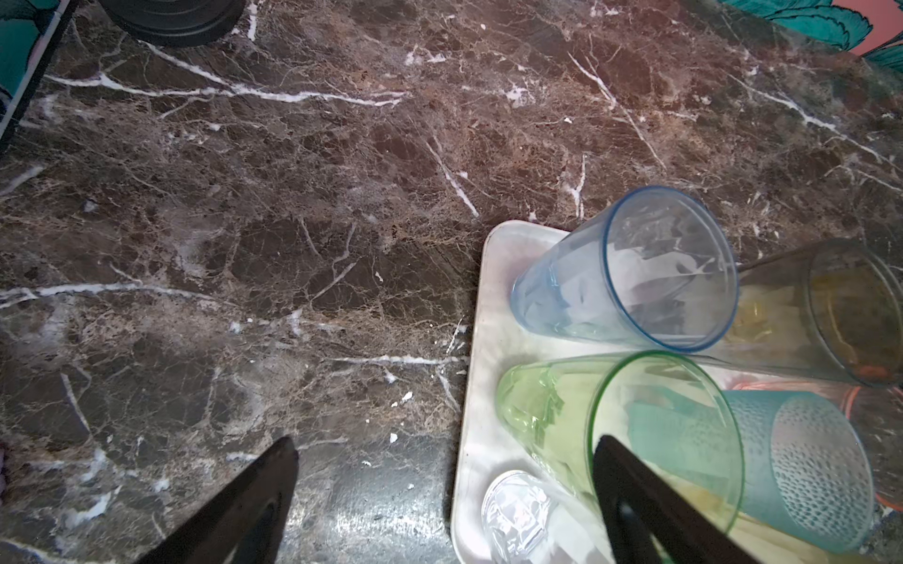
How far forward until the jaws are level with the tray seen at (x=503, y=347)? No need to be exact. 16cm.
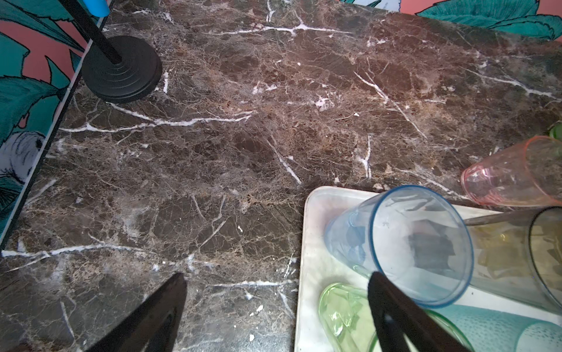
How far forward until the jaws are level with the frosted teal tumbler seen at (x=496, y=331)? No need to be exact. 3cm.
